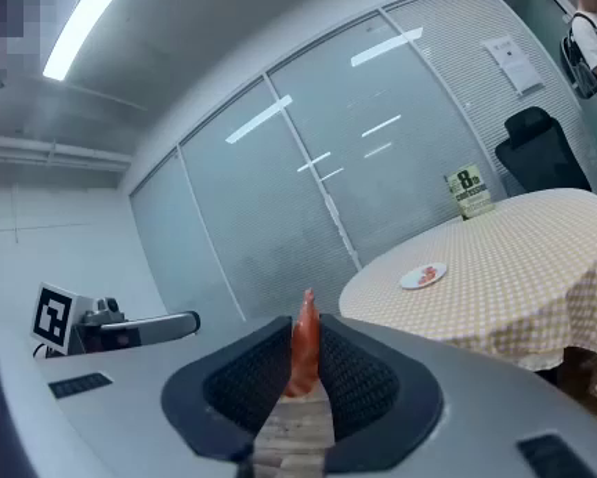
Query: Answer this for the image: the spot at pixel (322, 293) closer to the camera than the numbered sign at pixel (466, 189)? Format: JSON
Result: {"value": false}
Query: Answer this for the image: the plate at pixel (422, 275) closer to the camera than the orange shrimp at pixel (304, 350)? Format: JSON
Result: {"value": false}
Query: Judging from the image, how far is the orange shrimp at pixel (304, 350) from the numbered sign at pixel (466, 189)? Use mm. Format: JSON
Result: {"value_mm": 1124}
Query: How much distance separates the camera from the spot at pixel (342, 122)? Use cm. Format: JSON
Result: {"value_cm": 129.6}
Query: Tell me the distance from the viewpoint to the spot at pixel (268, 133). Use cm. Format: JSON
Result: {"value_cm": 148.4}
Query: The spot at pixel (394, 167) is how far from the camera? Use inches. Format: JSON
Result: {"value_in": 48.3}
